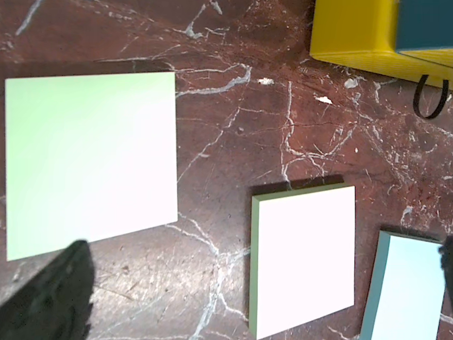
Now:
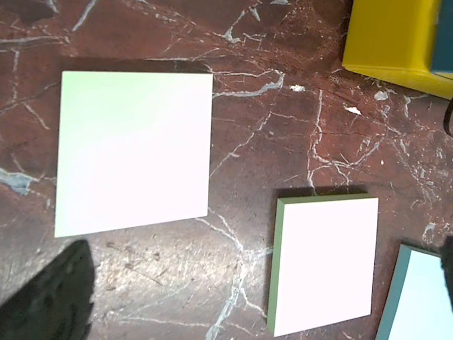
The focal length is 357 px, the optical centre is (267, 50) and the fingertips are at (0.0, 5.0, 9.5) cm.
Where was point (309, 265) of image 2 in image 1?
[289, 262]
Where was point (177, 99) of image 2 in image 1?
[138, 100]
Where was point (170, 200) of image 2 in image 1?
[137, 207]
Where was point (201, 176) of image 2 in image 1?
[170, 180]
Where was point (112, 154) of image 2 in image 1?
[68, 164]
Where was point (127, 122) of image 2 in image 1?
[84, 129]
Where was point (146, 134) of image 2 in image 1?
[105, 141]
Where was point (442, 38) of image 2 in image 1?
[404, 16]
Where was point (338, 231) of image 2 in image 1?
[316, 223]
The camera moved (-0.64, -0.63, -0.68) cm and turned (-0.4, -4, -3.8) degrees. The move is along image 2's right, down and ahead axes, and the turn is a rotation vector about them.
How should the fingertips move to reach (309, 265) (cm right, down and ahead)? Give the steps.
Same point in image 1: (289, 262)
Lens distortion: small
Without the rotation = (289, 262) rotated by (0.4, 4, 3.8) degrees = (300, 262)
Disparity in x = 300 - 309 = -9 px, too small to triangulate
Depth by eye ≈ 23.8 cm
Right of the camera ≈ 2.8 cm
Down from the camera ≈ 13.4 cm
Offset = (right, down, depth) - fingertips = (2.8, 13.4, 23.8) - (0.0, 5.0, 9.5) = (2.8, 8.4, 14.3) cm
Is that point where the fingertips would close? no
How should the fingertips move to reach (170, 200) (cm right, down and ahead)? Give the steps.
Same point in image 1: (137, 207)
Lens distortion: small
Without the rotation = (137, 207) rotated by (0.4, 4, 3.8) degrees = (155, 193)
Disparity in x = 155 - 170 = -15 px
Pixels from centre = 155 - 267 = -112 px
Depth = (focal length × move right - pixels from centre × move ahead) / disparity = (357 × (-0.64) - (-112) × (-0.68)) / (-15) = (-228.48 - 76.16) / (-15) = -304.64 / (-15) = 20.3 cm
Right of the camera ≈ -5.5 cm
Down from the camera ≈ 8.0 cm
Offset = (right, down, depth) - fingertips = (-5.5, 8.0, 20.3) - (0.0, 5.0, 9.5) = (-5.5, 3.0, 10.8) cm
Is that point where the fingertips would close? no
